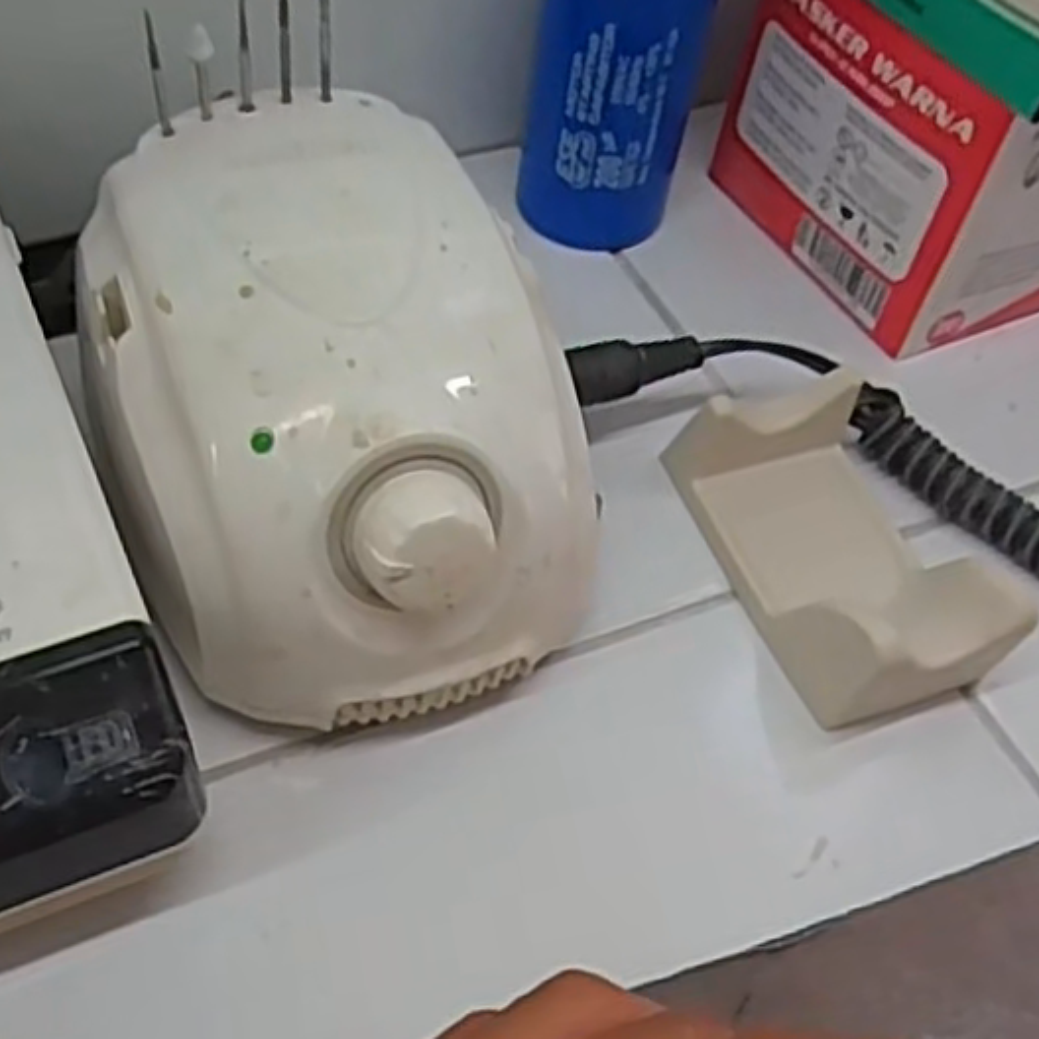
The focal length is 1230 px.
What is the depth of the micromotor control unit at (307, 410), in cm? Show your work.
Endpoints: (335, 90), (335, 730)
Actual size ≈ 15.3 cm
Apparent size = 730 - 90 = 640 px
Depth = focal length · actual size / apparent size = 1230 · 15.3 / 640 = 29.4 cm
